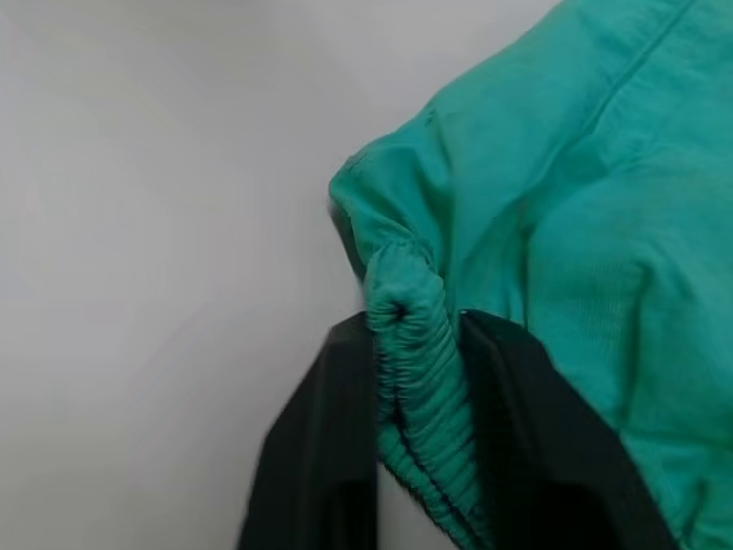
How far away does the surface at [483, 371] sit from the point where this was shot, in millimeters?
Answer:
The depth is 77 millimeters.
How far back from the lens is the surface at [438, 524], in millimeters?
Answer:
89 millimeters or so.
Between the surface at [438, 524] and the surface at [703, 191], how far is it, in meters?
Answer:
It's about 0.090 meters.
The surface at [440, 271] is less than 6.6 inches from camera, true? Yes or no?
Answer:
Yes.
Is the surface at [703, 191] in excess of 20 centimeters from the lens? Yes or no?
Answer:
No.
